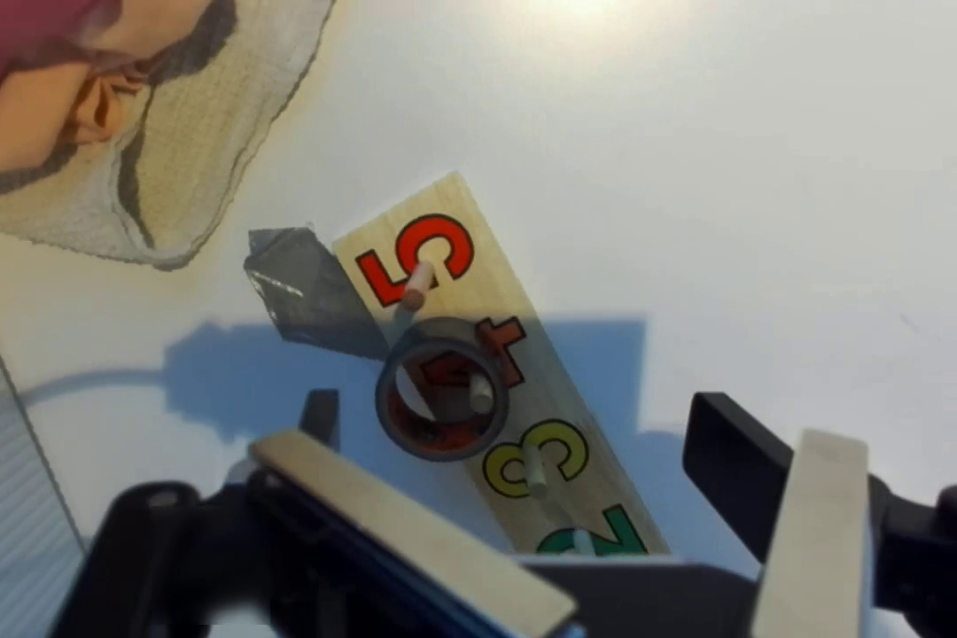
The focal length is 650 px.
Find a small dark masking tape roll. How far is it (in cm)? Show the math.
Location: (447, 437)
Opposite edges: (419, 322), (459, 459)
Span in the image = √((459 − 419)² + (459 − 322)²) = 143 px
Real span ≈ 5.1 cm
Depth = focal length × real span / span in the image = 650 × 5.1 / 143 = 23.2 cm
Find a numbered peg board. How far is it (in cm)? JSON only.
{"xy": [431, 229], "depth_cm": 23.4}
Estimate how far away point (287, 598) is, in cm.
11.2
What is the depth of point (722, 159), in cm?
22.2
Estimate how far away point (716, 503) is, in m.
0.149
